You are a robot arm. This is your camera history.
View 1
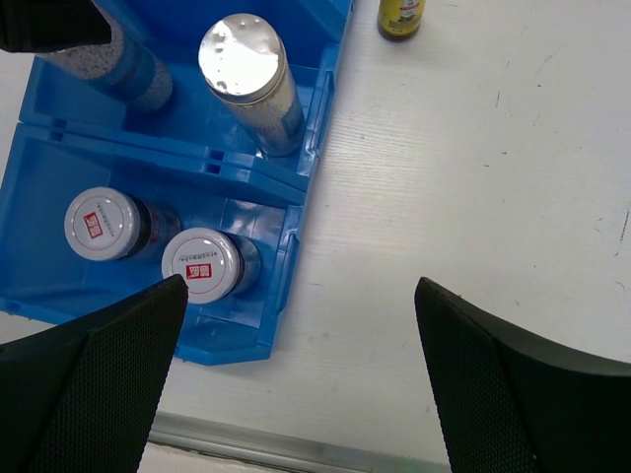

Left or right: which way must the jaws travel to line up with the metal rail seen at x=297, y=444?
left

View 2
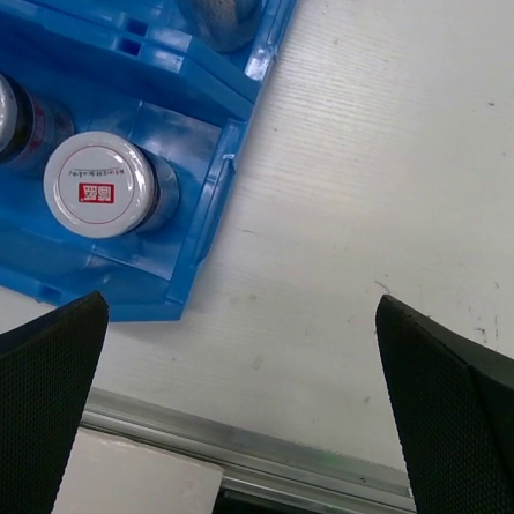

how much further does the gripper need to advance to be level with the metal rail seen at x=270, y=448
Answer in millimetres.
27 millimeters

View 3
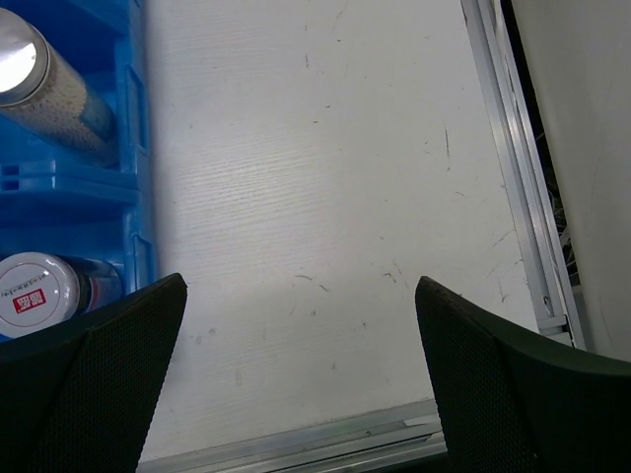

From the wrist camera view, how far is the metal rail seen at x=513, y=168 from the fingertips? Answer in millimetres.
372 millimeters

